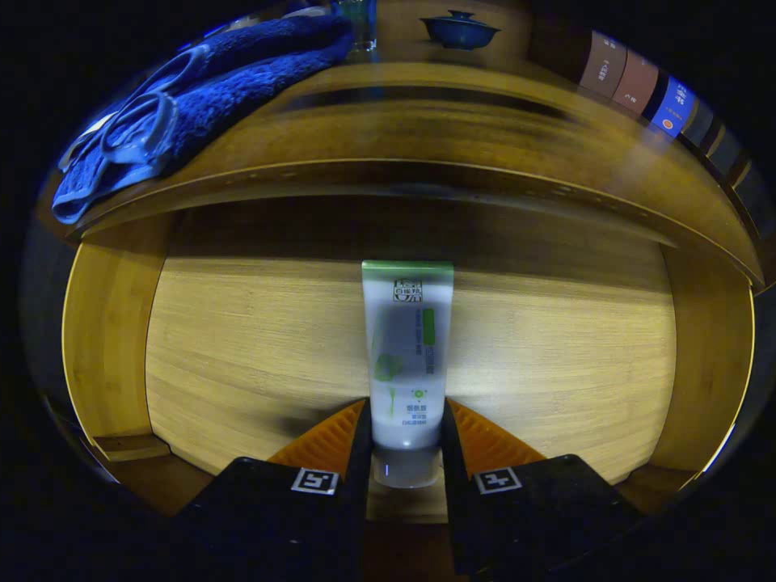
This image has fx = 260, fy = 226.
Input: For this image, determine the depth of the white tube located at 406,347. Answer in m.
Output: 0.114 m
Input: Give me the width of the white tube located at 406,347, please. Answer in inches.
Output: 1.4 in
